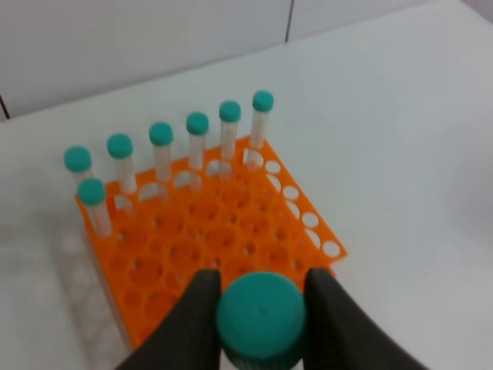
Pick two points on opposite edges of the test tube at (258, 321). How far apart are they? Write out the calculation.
Real size ~ 2.0 cm
Edges: (215, 321), (306, 321)
Apparent size = 306 - 215 = 91 px
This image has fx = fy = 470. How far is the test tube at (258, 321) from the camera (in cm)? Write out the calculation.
Distance = focal length * real size / apparent size = 470 * 2.0 / 91 = 10.3 cm
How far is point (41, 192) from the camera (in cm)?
49.0
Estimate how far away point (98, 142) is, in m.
0.538
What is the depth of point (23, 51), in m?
0.485
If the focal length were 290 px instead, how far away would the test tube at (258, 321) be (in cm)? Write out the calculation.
Distance = focal length * real size / apparent size = 290 * 2.0 / 91 = 6.4 cm
